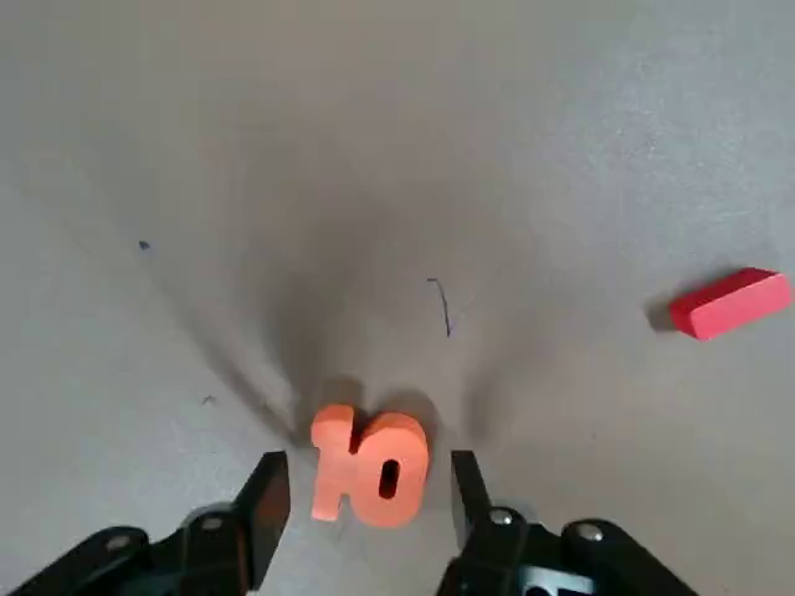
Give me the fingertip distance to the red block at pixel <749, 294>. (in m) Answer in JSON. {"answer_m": 0.132}
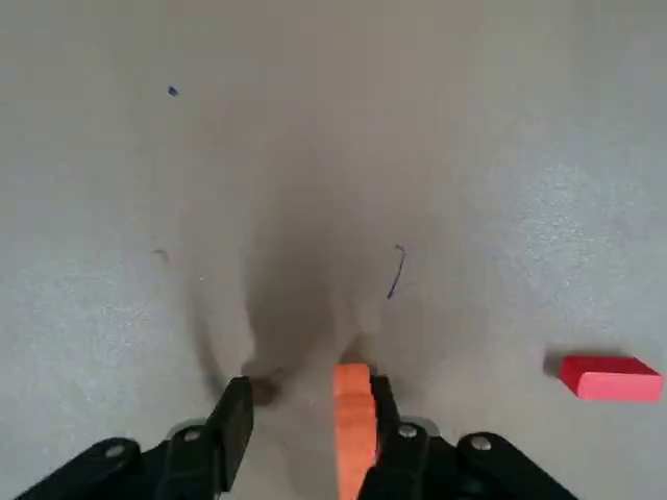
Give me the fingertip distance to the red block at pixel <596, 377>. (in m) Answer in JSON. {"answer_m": 0.106}
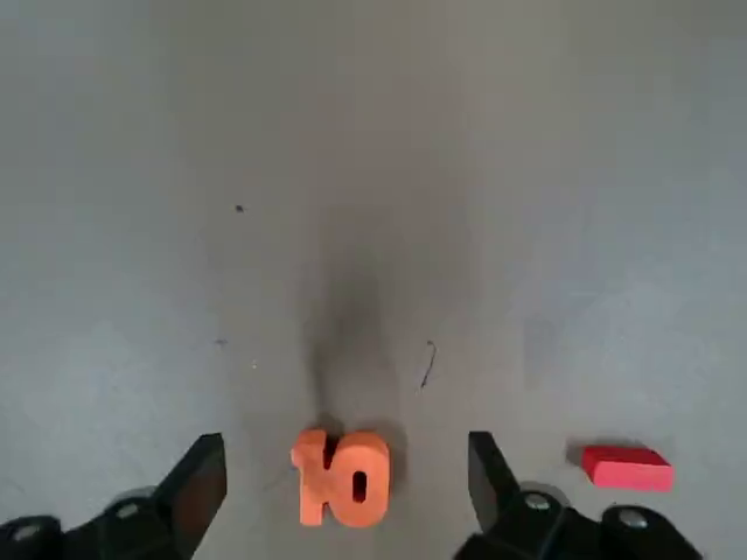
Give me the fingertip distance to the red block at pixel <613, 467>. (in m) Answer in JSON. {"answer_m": 0.109}
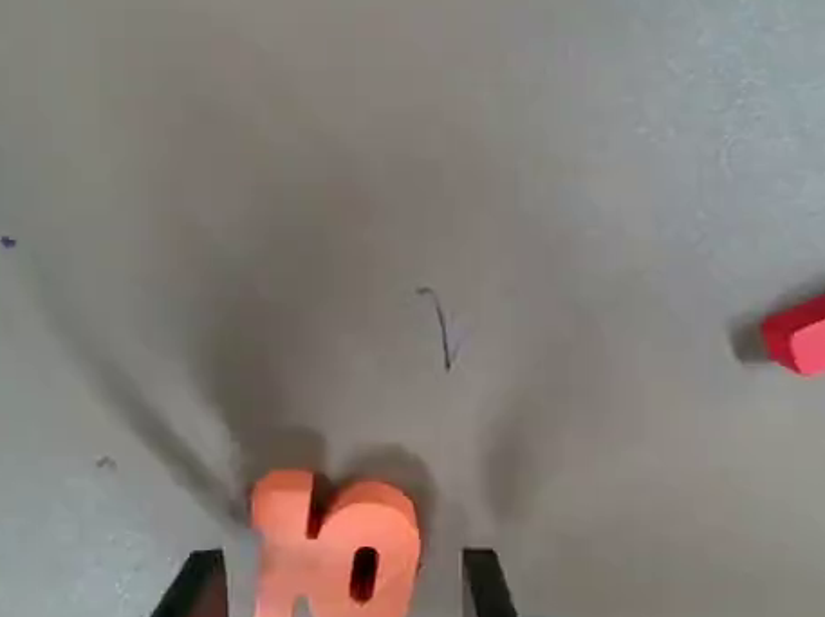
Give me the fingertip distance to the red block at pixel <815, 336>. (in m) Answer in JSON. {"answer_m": 0.117}
